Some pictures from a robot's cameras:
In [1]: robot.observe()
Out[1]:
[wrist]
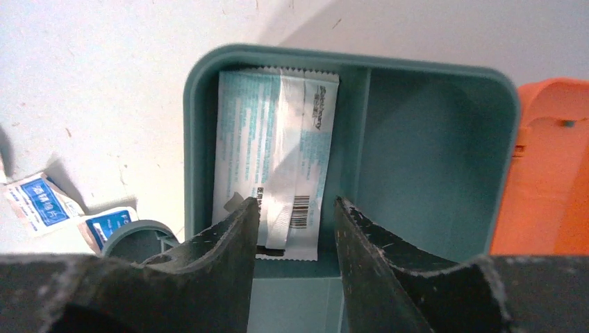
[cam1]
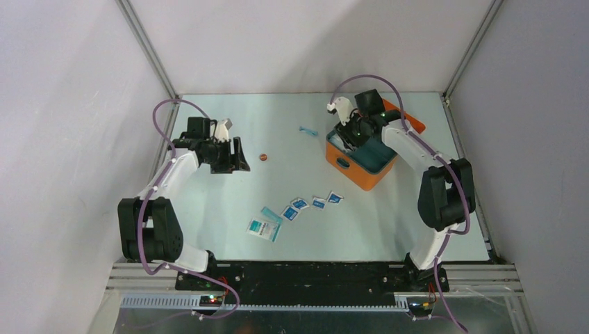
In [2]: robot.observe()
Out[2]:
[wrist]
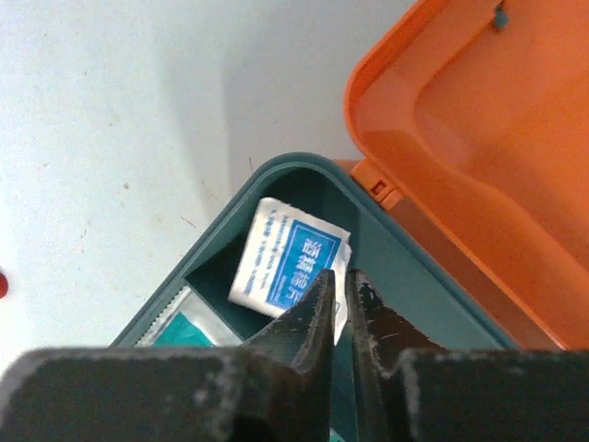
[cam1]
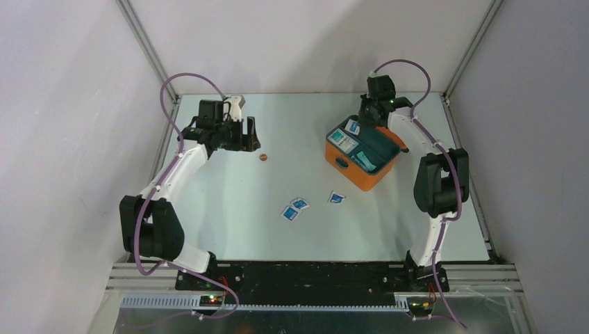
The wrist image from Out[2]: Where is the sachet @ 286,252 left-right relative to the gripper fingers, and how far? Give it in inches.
Lining my fingers up with the sachet @ 286,252 takes a sideways move of 0.8 inches to the left.
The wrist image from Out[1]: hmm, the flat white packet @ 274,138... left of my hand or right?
Relative to the end effector, the flat white packet @ 274,138 falls on the left.
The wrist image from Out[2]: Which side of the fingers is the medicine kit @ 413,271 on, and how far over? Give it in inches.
Centering the tool tip on the medicine kit @ 413,271 calls for a sideways translation of 1.0 inches to the right.
